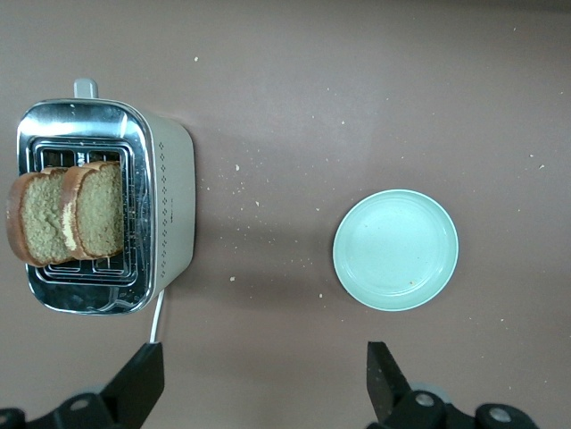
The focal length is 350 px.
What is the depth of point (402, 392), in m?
0.113
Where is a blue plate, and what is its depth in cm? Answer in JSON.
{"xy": [395, 245], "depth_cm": 56.7}
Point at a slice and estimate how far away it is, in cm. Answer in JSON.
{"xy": [32, 210], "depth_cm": 35.1}
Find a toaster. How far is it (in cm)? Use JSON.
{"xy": [80, 130], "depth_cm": 37.2}
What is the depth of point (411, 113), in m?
0.539
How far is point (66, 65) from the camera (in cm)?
53.9
